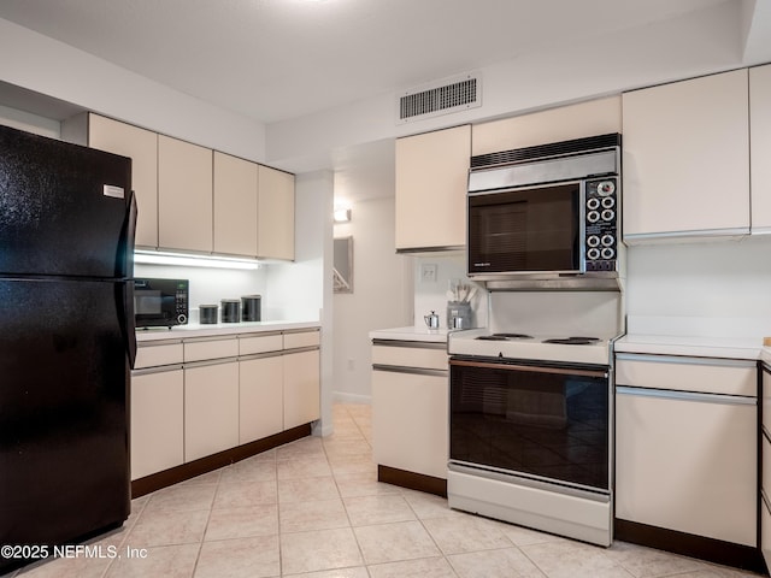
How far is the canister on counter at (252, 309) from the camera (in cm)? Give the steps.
Opposite edges: (251, 294), (251, 322)
Physical span ≈ 21.5 cm
Span in the image = 322 - 294 = 28 px
Focal length ≈ 480 px
Depth = focal length * physical span / span in the image = 480 * 21.5 / 28 = 368.6 cm
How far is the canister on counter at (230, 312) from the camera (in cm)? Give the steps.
Opposite edges: (230, 299), (230, 323)
Physical span ≈ 18.1 cm
Span in the image = 323 - 299 = 24 px
Depth = focal length * physical span / span in the image = 480 * 18.1 / 24 = 362.0 cm
